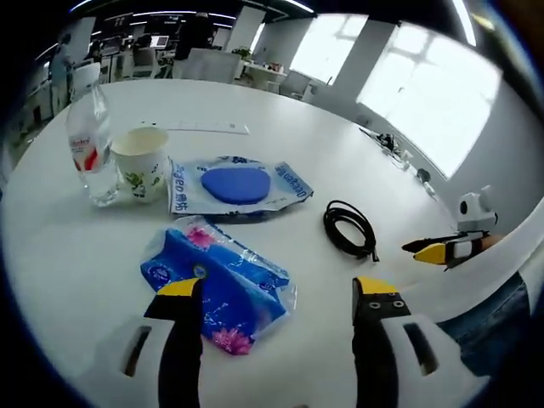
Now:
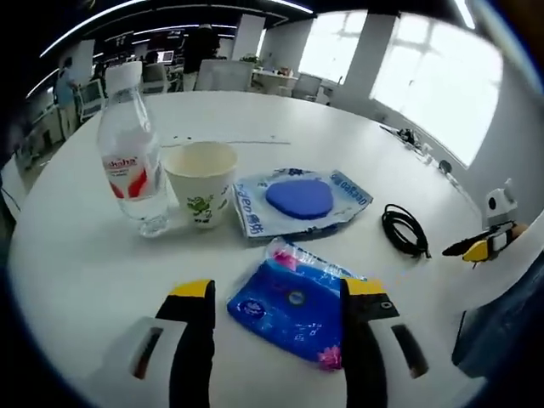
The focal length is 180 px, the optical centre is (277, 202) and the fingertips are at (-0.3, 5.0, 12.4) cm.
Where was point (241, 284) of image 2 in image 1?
[153, 250]
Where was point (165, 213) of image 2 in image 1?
[113, 187]
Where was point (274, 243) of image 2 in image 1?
[188, 220]
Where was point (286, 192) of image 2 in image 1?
[221, 177]
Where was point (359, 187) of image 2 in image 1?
[301, 179]
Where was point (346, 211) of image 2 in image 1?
[278, 201]
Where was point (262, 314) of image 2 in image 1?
[167, 281]
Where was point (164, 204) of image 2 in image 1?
[113, 179]
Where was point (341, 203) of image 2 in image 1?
[277, 193]
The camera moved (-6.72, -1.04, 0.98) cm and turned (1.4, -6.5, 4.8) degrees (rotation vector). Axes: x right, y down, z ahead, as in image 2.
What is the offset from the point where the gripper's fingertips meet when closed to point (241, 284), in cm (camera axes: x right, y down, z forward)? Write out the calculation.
In image 1: (153, 250)
Lens distortion: too large to triangulate
Depth by eye ≈ 15.9 cm
Right of the camera ≈ -3.5 cm
Down from the camera ≈ 7.9 cm
Offset = (right, down, depth) − fingertips = (-3.5, 7.9, 15.9) − (-0.3, 5.0, 12.4) = (-3.2, 2.9, 3.5) cm
Is that point where the fingertips would close? no
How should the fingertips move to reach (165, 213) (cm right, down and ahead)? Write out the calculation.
In image 1: (113, 187)
Lens distortion: too large to triangulate
Depth by eye ≈ 16.9 cm
Right of the camera ≈ -12.3 cm
Down from the camera ≈ 1.3 cm
Offset = (right, down, depth) − fingertips = (-12.3, 1.3, 16.9) − (-0.3, 5.0, 12.4) = (-12.0, -3.7, 4.5) cm
Is that point where the fingertips would close? no
